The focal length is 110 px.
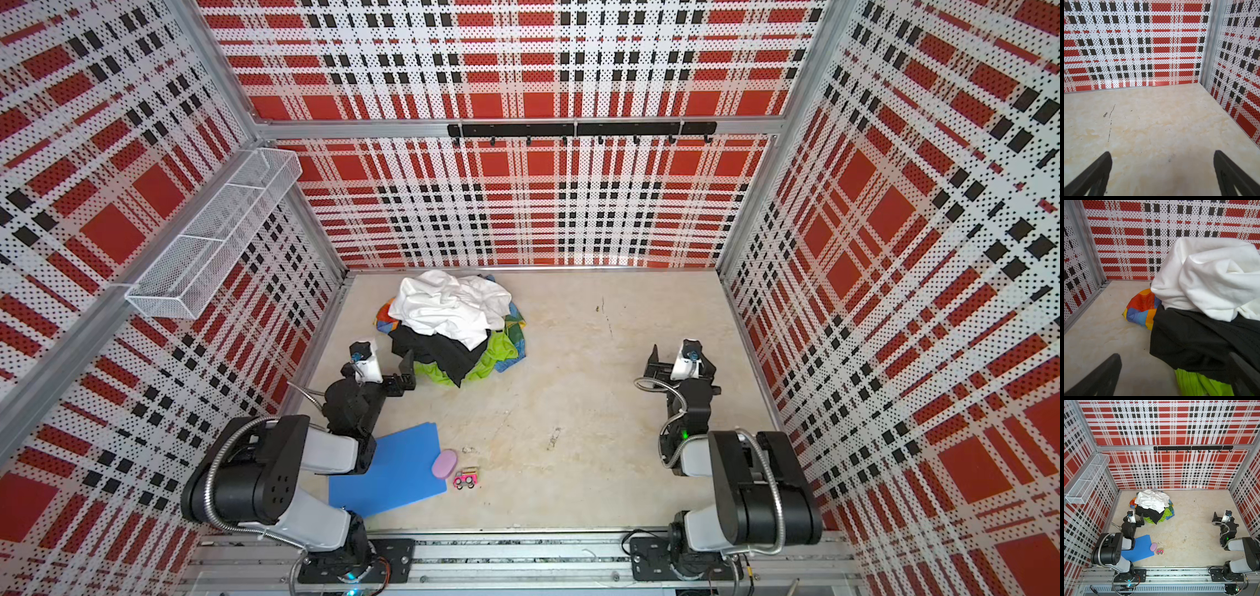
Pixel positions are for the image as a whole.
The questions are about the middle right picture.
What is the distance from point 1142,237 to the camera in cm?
42.9

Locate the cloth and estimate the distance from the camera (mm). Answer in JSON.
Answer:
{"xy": [1197, 383], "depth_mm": 158}

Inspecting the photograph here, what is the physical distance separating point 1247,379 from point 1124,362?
0.207 m

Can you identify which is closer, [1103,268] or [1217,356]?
[1217,356]

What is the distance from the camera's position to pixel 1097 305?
0.355 meters

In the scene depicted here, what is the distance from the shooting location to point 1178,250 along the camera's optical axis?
18.6cm

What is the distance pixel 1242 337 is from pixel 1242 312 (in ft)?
0.118

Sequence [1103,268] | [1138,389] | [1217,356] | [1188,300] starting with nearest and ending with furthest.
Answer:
[1217,356] → [1188,300] → [1138,389] → [1103,268]

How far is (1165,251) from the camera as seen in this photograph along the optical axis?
45.6 centimetres

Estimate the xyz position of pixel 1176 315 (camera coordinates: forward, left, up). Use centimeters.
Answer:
(15.9, -2.2, -2.4)

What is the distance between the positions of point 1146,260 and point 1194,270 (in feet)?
1.225

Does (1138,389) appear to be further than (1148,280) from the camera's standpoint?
No

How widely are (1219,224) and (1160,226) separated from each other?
0.722ft

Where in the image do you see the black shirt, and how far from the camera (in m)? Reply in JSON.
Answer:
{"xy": [1217, 344], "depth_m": 0.124}

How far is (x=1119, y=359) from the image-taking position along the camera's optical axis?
0.100 m

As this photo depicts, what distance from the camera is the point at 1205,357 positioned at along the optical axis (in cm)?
13.7

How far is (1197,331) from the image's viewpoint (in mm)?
139

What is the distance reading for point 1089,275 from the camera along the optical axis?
1.565ft

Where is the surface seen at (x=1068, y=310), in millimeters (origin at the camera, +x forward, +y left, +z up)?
(390, 301, -38)
